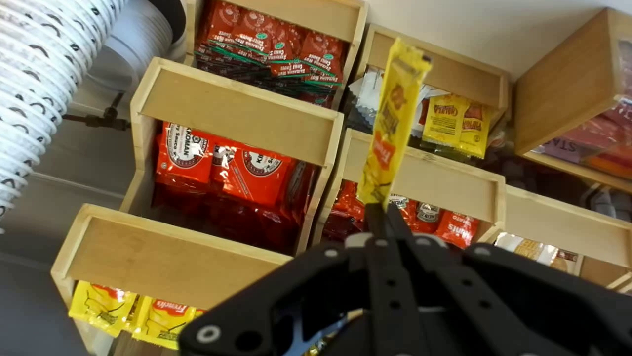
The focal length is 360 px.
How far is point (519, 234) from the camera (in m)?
0.361
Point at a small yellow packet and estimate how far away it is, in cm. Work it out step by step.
Location: (101, 304)
Opposite edges: (74, 294), (127, 316)
Size in pixels = √((127 − 74)² + (316 − 294)²) = 57 px
Actual size ≈ 3.9 cm
Distance = focal length × actual size / size in pixels = 360 × 3.9 / 57 = 24.6 cm
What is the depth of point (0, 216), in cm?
26.1
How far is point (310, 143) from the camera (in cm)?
30.1
